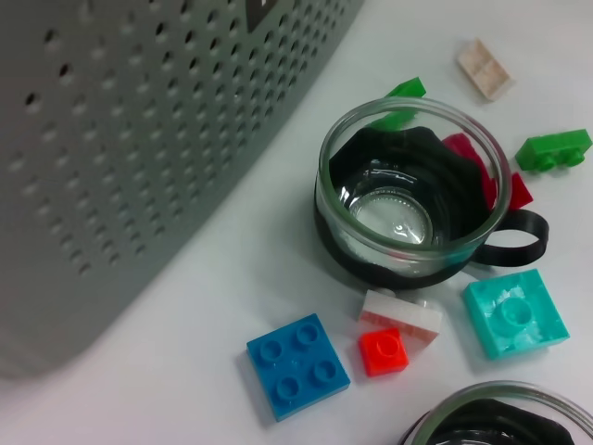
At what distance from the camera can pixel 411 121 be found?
0.248 metres

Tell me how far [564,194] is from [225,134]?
168 millimetres

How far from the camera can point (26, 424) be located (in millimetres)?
212

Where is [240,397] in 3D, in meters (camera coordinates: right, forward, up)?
(-0.019, 0.220, -0.067)

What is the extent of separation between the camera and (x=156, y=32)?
0.493ft

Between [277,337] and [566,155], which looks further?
[566,155]

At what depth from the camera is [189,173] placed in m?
0.206

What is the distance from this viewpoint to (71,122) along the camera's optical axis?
140mm

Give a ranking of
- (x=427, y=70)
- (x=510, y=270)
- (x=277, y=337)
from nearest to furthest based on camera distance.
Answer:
(x=277, y=337), (x=510, y=270), (x=427, y=70)

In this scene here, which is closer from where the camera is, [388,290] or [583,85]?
[388,290]

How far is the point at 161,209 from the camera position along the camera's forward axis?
0.203m

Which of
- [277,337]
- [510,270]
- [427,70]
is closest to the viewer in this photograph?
[277,337]

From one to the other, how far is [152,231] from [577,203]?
0.652 ft

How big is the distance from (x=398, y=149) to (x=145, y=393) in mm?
149

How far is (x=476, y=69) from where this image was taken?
0.987 feet

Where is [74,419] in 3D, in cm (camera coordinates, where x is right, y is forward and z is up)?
(-8.1, 21.3, -7.2)

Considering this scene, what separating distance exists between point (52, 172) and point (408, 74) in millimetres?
215

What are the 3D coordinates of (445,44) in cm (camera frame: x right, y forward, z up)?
(8.7, 31.8, 10.1)

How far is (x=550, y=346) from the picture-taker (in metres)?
0.238

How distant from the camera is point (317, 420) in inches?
8.59

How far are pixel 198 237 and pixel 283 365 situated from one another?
0.070 meters

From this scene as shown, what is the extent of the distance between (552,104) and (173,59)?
0.221 m
